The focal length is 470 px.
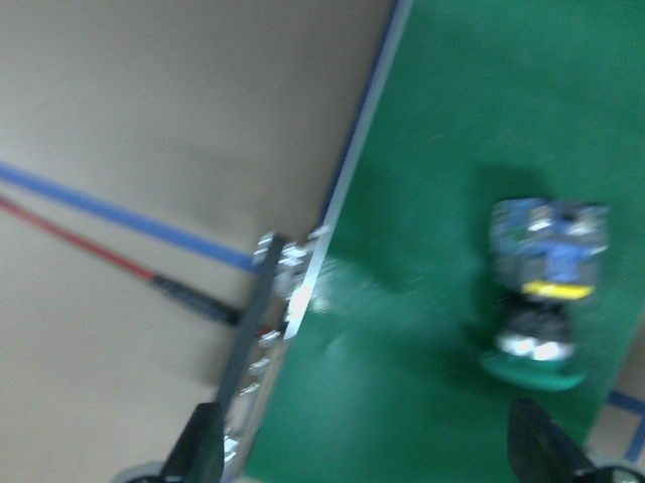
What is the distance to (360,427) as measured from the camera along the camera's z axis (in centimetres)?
26.5

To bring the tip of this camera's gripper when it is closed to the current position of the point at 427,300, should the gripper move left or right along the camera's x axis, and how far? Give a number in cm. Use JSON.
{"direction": "right", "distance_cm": 4.3}

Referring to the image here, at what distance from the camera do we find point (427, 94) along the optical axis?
0.256 metres

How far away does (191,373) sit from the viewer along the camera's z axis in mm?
295

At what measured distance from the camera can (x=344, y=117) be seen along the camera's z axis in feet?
0.919

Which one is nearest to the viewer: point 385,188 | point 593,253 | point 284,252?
point 593,253

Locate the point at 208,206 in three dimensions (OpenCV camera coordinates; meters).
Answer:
(-0.072, -0.021, 0.284)

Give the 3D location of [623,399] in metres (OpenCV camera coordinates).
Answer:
(0.192, 0.103, 0.300)

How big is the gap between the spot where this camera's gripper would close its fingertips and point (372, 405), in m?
0.108

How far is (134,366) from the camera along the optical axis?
293 millimetres

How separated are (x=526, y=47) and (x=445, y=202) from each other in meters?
0.090

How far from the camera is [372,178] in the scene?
10.40 inches

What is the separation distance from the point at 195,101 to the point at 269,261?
10.5 cm

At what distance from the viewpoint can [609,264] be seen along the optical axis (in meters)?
0.242

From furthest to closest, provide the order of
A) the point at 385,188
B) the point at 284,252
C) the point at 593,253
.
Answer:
1. the point at 284,252
2. the point at 385,188
3. the point at 593,253

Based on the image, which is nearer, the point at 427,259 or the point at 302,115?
the point at 427,259

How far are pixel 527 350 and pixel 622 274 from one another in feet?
0.227

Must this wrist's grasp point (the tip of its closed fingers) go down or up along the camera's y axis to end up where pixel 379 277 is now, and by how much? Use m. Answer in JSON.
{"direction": "up", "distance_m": 0.038}

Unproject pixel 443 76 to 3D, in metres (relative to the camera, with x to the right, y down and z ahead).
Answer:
(0.063, -0.089, 0.253)

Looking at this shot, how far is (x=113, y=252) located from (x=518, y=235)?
0.760 ft

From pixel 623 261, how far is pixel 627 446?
14.7cm

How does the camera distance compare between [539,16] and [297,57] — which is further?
[297,57]

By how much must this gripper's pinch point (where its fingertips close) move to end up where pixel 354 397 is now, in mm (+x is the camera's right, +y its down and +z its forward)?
(4, 31, 104)

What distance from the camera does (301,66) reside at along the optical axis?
0.910 feet

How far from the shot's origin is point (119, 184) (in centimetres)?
28.1
